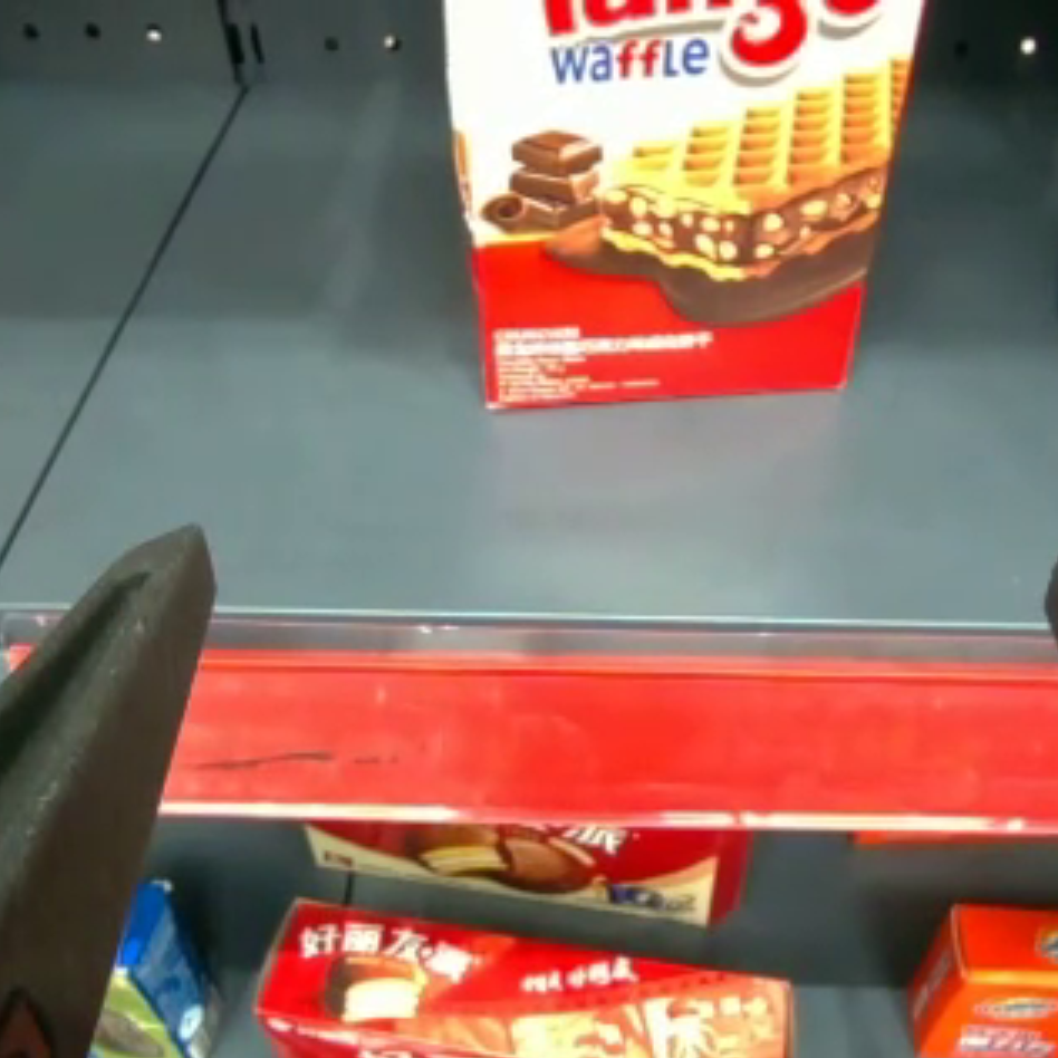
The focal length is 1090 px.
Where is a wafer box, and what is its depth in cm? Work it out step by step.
Location: (674, 122)
Opposite edges: (463, 204), (885, 204)
Apparent size = 885 - 463 = 422 px
Physical size ≈ 10.1 cm
Distance = focal length * physical size / apparent size = 1090 * 10.1 / 422 = 26.1 cm
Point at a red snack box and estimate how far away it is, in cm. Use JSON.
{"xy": [590, 1052], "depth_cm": 49.0}
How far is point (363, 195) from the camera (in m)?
0.380
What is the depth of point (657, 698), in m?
0.240
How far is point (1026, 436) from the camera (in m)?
0.285
